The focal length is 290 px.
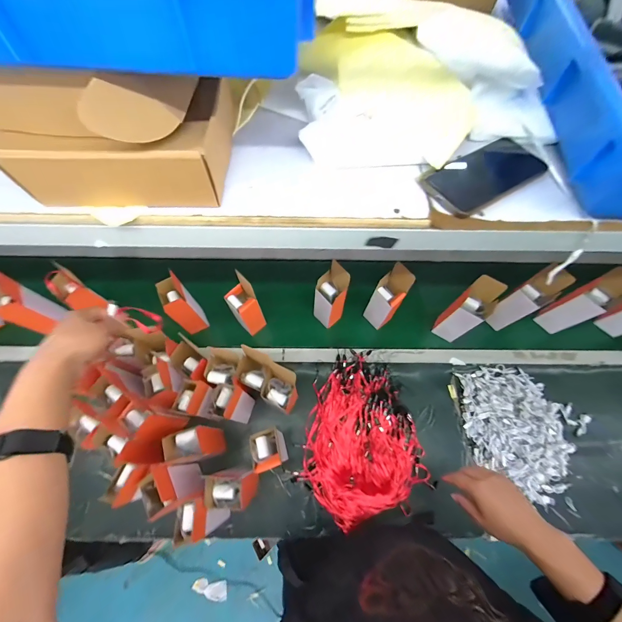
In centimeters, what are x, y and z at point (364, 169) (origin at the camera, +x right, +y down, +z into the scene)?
(7.0, -18.4, 37.7)

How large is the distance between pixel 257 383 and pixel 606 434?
0.86 meters

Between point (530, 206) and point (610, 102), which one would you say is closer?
point (610, 102)

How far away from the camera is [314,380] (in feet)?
2.60

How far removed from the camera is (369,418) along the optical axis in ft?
2.38

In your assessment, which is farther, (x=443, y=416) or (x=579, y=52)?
(x=443, y=416)

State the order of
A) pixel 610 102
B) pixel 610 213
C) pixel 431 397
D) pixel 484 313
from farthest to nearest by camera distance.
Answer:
pixel 431 397
pixel 484 313
pixel 610 213
pixel 610 102

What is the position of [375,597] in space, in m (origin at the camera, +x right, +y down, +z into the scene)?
(0.066, 0.293, 0.295)

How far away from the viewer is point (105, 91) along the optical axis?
0.24 metres

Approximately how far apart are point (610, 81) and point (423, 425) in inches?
27.79

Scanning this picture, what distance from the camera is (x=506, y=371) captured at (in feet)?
2.55

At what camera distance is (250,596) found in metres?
1.18

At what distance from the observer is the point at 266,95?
403 millimetres

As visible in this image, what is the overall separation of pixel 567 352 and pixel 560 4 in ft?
2.49

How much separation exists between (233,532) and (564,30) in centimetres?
102.3

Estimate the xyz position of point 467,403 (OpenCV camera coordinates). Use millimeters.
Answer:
(404, 240, 746)

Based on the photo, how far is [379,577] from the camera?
32.7 centimetres

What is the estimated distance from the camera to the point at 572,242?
377 millimetres

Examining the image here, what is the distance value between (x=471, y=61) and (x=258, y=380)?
0.63 m

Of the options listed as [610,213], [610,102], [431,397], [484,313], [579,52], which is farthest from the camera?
[431,397]

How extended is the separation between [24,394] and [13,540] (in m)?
0.14

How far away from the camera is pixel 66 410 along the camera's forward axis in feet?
1.11
